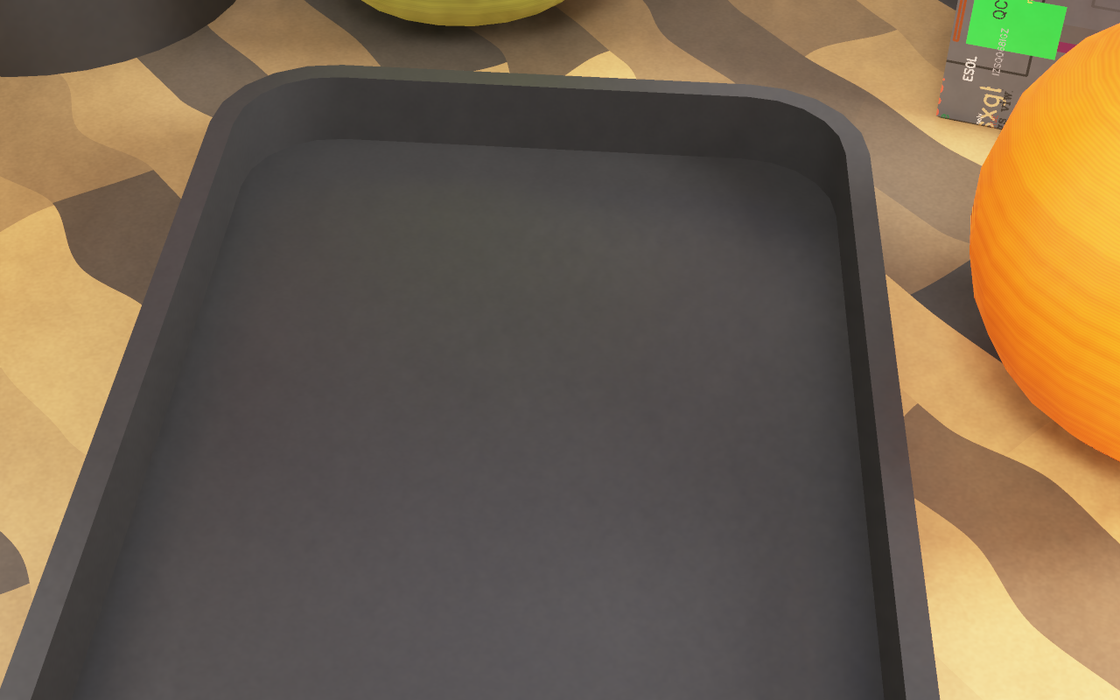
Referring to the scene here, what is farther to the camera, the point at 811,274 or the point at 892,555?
the point at 811,274

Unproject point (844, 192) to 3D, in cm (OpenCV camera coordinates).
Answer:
(5.0, -2.7, 30.7)

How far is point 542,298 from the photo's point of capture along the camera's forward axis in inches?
11.76

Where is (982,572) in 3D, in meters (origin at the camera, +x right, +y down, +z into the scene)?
(0.062, 0.033, 0.258)

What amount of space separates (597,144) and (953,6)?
99mm

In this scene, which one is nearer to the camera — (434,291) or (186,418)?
(186,418)

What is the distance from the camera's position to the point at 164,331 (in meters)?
0.27

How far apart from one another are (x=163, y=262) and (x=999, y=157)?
0.429ft

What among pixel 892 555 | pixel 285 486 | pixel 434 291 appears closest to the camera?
pixel 892 555

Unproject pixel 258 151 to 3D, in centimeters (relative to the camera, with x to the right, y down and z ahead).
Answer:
(-5.5, -3.6, 32.5)

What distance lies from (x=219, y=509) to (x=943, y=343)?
0.12 m

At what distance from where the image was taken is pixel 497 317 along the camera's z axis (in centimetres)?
29.5

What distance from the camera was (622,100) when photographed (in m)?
0.32

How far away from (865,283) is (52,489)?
0.427 feet

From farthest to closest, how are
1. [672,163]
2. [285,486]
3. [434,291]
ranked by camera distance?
[672,163]
[434,291]
[285,486]

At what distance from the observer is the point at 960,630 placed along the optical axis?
9.84 inches

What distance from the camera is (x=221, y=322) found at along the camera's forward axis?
0.29m

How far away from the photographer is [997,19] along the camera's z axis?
1.082 ft

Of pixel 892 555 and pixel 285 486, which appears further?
pixel 285 486

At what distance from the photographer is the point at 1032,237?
247 mm

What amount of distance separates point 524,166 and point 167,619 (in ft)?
0.39

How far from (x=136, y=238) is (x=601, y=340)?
87mm

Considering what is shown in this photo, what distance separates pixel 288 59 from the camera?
0.36m
